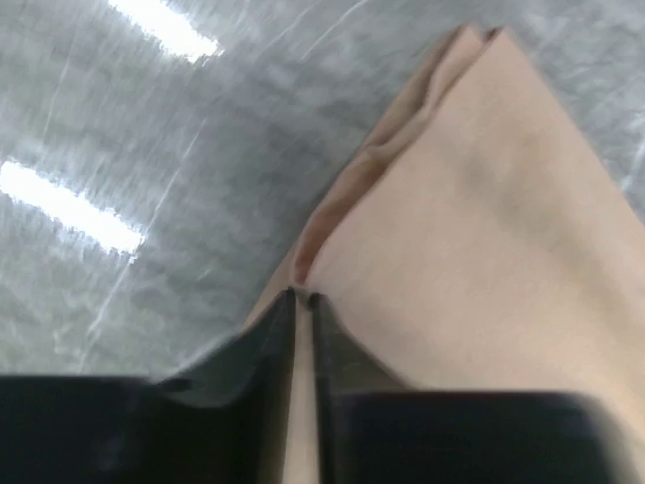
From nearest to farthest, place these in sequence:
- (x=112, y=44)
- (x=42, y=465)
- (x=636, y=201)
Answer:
(x=42, y=465)
(x=112, y=44)
(x=636, y=201)

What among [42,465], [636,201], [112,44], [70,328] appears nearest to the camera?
[42,465]

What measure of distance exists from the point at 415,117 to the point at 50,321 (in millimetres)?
150

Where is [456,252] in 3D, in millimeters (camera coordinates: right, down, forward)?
(54, 4, 182)

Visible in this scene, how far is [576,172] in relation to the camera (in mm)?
182

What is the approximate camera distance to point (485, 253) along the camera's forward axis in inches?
7.28

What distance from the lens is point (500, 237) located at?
0.18m

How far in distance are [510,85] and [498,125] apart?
0.01m

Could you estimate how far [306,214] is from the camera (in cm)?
17.1

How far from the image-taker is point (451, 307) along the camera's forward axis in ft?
0.62

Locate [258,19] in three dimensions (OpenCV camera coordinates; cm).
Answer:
(-2.1, -7.2, 14.8)

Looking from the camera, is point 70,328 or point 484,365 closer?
point 70,328

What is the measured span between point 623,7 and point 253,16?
14.1 centimetres

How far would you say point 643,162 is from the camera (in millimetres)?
197

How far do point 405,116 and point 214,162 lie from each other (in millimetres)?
70

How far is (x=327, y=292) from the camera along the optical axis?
0.582 ft

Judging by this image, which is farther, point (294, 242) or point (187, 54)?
point (294, 242)

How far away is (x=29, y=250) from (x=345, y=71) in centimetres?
12.4

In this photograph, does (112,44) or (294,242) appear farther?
(294,242)

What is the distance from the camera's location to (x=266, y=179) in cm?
16.4

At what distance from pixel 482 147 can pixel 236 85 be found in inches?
3.62

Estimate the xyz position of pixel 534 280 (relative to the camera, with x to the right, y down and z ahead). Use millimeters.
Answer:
(90, 16, 193)

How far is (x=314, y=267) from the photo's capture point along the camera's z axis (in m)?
0.17
